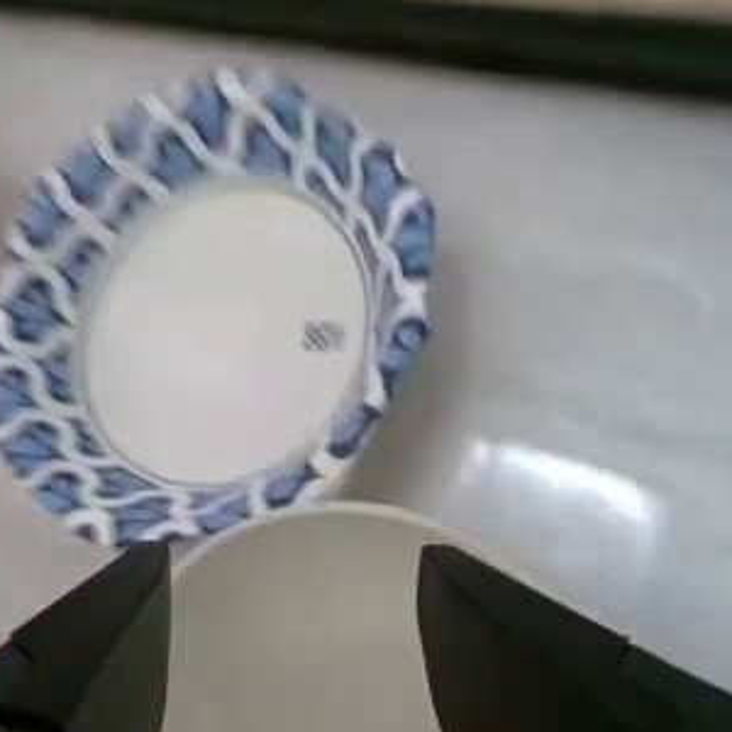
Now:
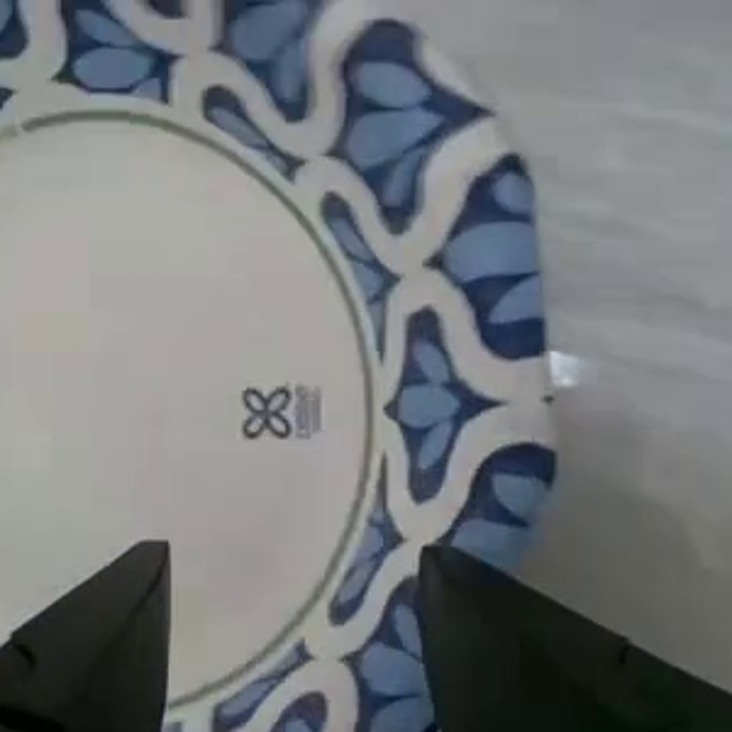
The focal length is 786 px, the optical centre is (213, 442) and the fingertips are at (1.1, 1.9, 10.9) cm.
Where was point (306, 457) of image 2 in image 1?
[331, 361]
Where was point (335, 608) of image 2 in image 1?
[333, 447]
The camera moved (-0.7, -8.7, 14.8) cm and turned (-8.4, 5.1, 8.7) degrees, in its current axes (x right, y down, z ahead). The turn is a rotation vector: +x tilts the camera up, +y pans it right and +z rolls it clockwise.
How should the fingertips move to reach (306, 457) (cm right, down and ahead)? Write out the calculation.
Match in image 1: (331, 361)
Lens distortion: small
Corrected for the turn = (331, 361) rotated by (8.4, -5.1, -8.7) degrees = (240, 231)
Parallax in y = 231 − 457 = -226 px
Pixels from centre = 231 − 442 = -211 px
Depth = (focal length × move down − pixels from centre × move ahead) ÷ parallax = (786 × (-8.7) − (-211) × 14.8) ÷ (-226) = (-6838.2 − (-3122.8)) ÷ (-226) = -3715.4 ÷ (-226) = 16.4 cm
Right of the camera = (x − centre x) × depth ÷ focal length = (306 − 213) × 16.4 ÷ 786 = 1.9 cm
Down from the camera = (y − centre y) × depth ÷ focal length = (457 − 442) × 16.4 ÷ 786 = 0.3 cm
Offset = (right, down, depth) − fingertips = (1.9, 0.3, 16.4) − (1.1, 1.9, 10.9) = (0.8, -1.6, 5.5) cm
Would the fingertips close on that exact spot? no
